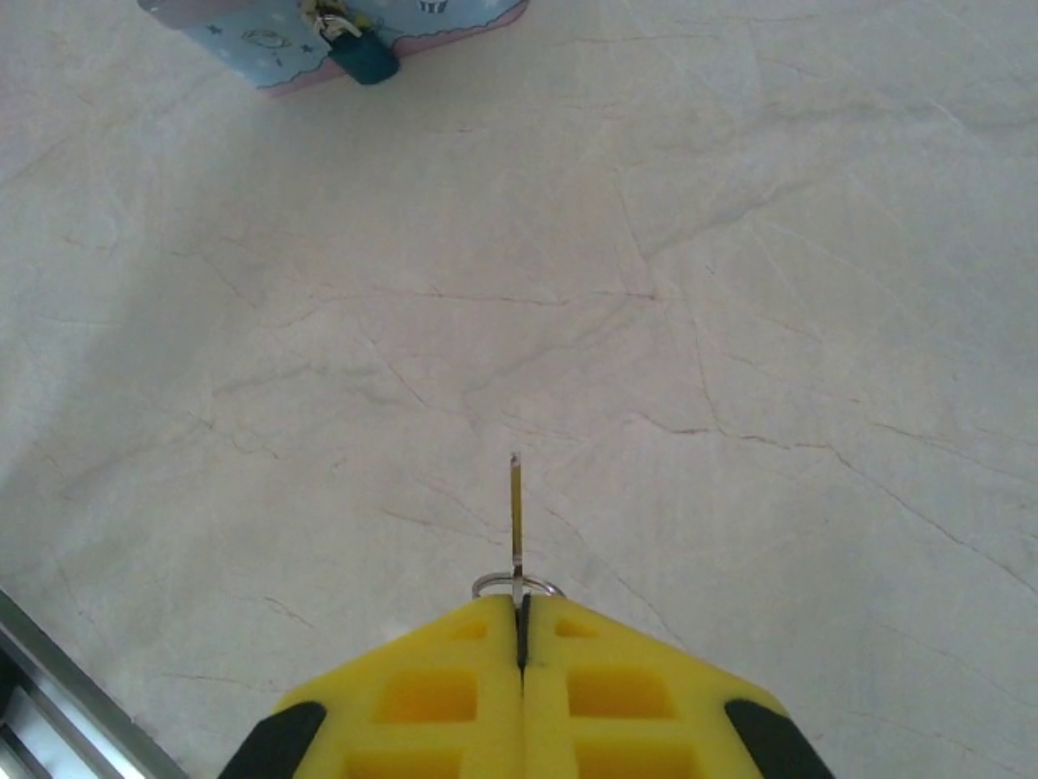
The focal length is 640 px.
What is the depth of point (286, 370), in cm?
31.8
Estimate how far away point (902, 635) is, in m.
0.194
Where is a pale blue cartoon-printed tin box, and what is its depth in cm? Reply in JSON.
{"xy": [265, 39], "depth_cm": 30.5}
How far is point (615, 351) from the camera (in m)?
0.249
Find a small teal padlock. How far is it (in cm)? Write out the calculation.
Location: (359, 52)
Endpoints: (336, 64), (370, 31)
Size in the image = sqrt((370 - 336)^2 + (64 - 31)^2) = 47 px
Actual size: about 2.2 cm
Depth = focal length * actual size / size in the image = 640 * 2.2 / 47 = 30.0 cm
